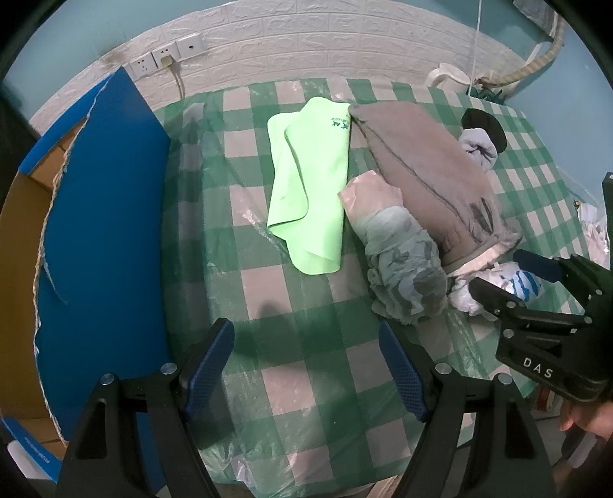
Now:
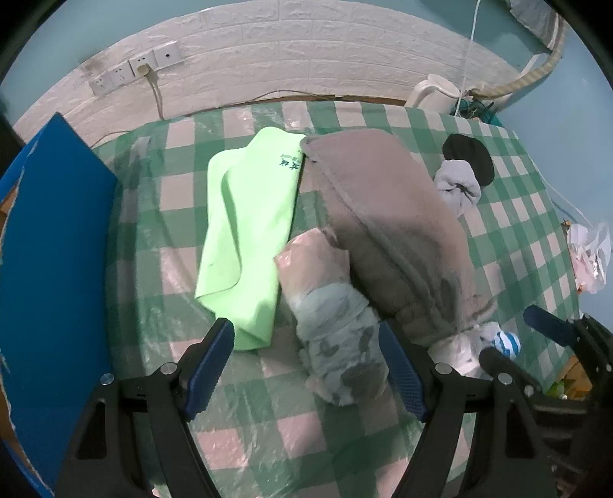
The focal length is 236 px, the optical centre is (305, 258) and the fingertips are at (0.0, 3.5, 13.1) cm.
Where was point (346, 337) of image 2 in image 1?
[413, 246]
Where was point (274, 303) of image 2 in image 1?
[341, 231]
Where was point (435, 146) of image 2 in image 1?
[455, 119]
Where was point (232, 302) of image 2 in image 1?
[302, 231]
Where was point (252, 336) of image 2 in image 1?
[323, 258]
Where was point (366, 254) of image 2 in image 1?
[414, 191]
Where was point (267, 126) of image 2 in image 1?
[316, 96]
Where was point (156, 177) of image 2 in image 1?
[217, 132]
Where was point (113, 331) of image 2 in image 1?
[172, 269]
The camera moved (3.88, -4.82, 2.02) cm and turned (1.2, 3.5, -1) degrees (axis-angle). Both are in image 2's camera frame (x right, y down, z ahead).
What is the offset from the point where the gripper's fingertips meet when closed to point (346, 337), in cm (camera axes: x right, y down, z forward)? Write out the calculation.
In image 1: (413, 246)
Lens distortion: small
With the camera's turn undone = (413, 246) rotated by (-1.2, -3.5, 1) degrees = (396, 253)
Disparity in y = 253 - 337 = -84 px
Pixels from centre = 253 - 258 = -5 px
Depth = (focal length * move down - pixels from centre * move ahead) / disparity = (236 * (-4.82) - (-5) * 2.02) / (-84) = (-1137.52 - (-10.1)) / (-84) = -1127.42 / (-84) = 13.4 cm
Right of the camera ~ 2.5 cm
Down from the camera ~ 4.8 cm
From the fingertips = (right, down, depth) - fingertips = (2.5, 4.8, 13.4) - (0.0, 3.5, 13.1) = (2.5, 1.3, 0.3) cm
Between the fingers? maybe
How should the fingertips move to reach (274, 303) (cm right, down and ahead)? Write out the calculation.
In image 1: (341, 231)
Lens distortion: small
With the camera's turn undone = (341, 231) rotated by (-1.2, -3.5, 1) degrees = (327, 237)
Disparity in y = 237 - 303 = -66 px
Pixels from centre = 237 - 258 = -21 px
Depth = (focal length * move down - pixels from centre * move ahead) / disparity = (236 * (-4.82) - (-21) * 2.02) / (-66) = (-1137.52 - (-42.42)) / (-66) = -1095.1 / (-66) = 16.6 cm
Right of the camera = (x - centre x) * depth / focal length = (274 - 305) * 16.6 / 236 = -2.2 cm
Down from the camera = (y - centre y) * depth / focal length = (303 - 258) * 16.6 / 236 = 3.2 cm
From the fingertips = (right, down, depth) - fingertips = (-2.2, 3.2, 16.6) - (0.0, 3.5, 13.1) = (-2.2, -0.3, 3.5) cm
Between the fingers? no
